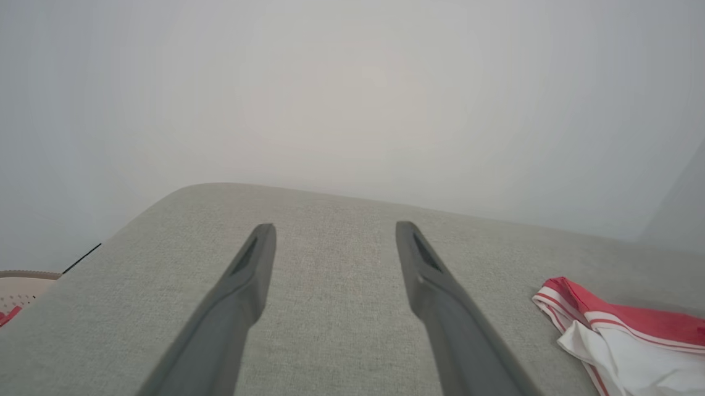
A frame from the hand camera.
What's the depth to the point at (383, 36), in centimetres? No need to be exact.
47 centimetres

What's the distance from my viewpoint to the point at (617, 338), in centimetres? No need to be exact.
27 centimetres

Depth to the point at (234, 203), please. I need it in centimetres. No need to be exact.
43 centimetres

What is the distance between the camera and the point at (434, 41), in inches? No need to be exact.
19 inches

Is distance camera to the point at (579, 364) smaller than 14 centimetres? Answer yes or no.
no

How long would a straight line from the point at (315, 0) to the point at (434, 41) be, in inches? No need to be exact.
8 inches

